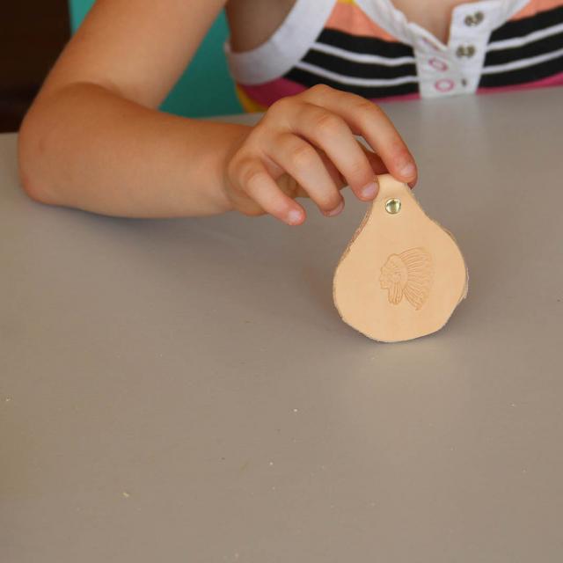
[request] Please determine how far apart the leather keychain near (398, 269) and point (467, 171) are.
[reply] roughly 0.196 m
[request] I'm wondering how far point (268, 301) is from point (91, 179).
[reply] roughly 0.181 m
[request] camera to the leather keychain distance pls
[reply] roughly 0.725 m
